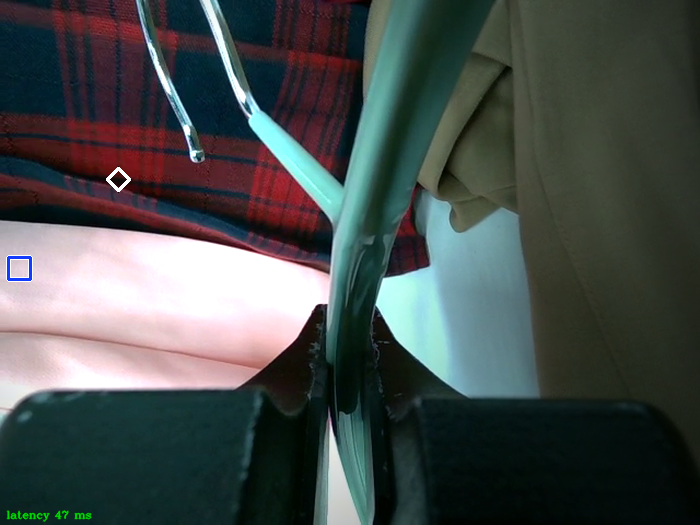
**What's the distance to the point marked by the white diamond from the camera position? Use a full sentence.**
From the lens, the point marked by the white diamond is about 0.204 m away.

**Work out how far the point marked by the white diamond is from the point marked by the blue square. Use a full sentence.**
The point marked by the white diamond and the point marked by the blue square sit about 0.062 m from each other.

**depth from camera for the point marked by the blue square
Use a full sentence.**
The depth at the point marked by the blue square is 0.199 m.

